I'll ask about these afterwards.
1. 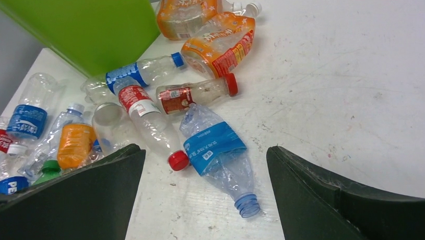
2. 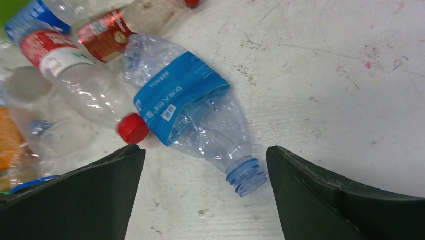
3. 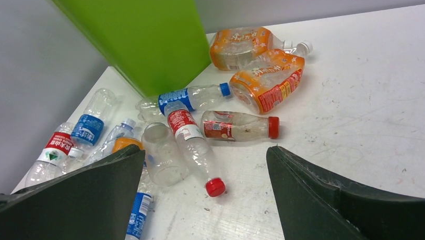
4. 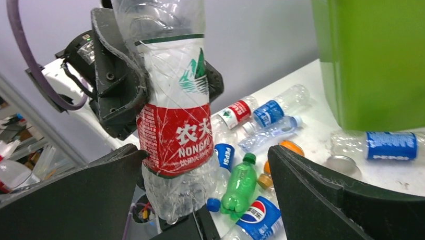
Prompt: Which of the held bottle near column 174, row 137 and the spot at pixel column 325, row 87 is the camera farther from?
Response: spot at pixel column 325, row 87

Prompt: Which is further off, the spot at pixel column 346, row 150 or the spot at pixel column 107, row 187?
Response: spot at pixel column 346, row 150

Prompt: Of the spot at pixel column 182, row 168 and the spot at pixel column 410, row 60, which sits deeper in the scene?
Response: spot at pixel column 410, row 60

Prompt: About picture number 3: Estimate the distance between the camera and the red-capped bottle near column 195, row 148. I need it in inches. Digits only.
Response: 16.2

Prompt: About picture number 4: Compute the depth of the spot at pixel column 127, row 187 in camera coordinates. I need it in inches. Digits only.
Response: 4.9

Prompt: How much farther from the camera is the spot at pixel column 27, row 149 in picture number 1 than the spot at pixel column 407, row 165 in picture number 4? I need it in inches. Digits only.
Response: 2.8

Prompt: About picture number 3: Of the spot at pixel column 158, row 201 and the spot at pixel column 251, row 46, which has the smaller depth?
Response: spot at pixel column 158, row 201

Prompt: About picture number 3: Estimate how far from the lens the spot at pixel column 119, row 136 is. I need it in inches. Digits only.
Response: 21.0

